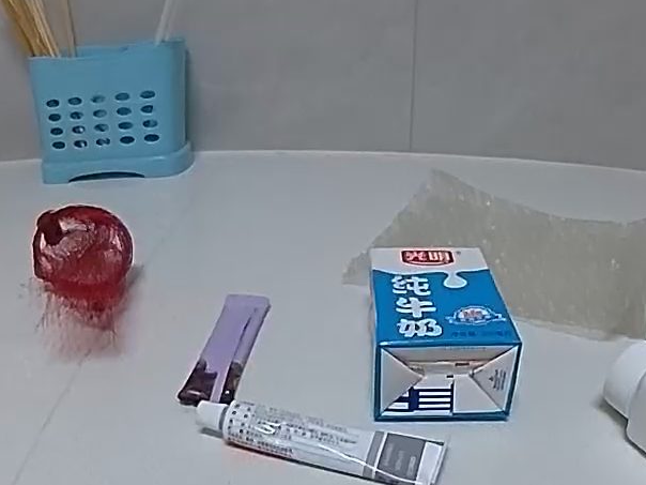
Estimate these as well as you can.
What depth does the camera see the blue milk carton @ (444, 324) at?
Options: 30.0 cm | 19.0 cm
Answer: 30.0 cm
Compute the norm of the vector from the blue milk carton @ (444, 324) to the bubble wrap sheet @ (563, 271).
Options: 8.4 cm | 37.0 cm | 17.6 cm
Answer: 17.6 cm
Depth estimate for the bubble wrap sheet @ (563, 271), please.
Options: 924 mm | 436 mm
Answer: 436 mm
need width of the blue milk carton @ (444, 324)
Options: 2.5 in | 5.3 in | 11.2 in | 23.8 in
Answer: 2.5 in
